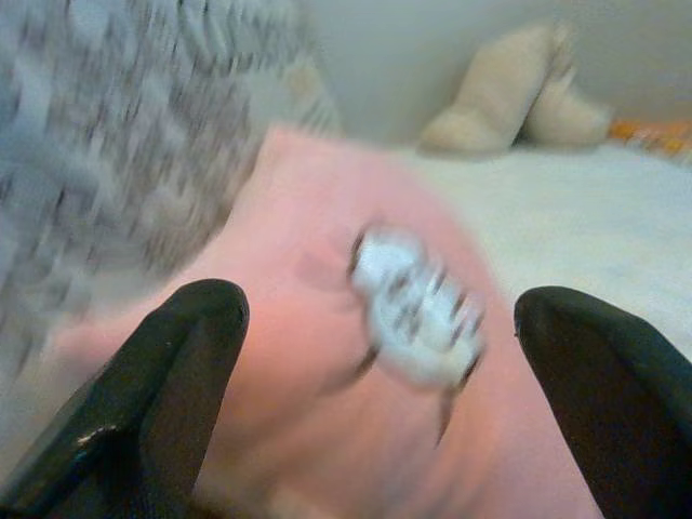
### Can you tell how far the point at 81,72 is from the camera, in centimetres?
21.8 cm

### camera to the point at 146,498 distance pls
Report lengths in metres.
0.062 m

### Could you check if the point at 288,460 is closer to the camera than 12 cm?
No

